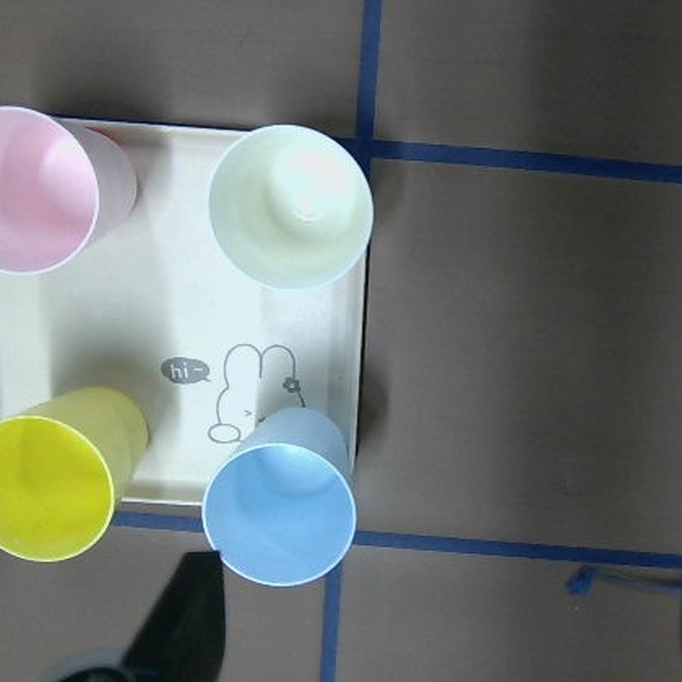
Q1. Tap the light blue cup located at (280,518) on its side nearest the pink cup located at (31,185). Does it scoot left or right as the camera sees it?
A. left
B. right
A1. B

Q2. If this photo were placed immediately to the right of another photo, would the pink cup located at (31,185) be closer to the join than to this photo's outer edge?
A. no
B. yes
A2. B

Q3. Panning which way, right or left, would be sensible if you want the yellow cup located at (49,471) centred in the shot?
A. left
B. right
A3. A

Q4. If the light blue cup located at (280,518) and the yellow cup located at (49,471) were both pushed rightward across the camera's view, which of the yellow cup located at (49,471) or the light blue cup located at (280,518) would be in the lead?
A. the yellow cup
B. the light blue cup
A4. B

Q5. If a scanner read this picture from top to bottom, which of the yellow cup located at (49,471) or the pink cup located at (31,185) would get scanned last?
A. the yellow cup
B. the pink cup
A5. A

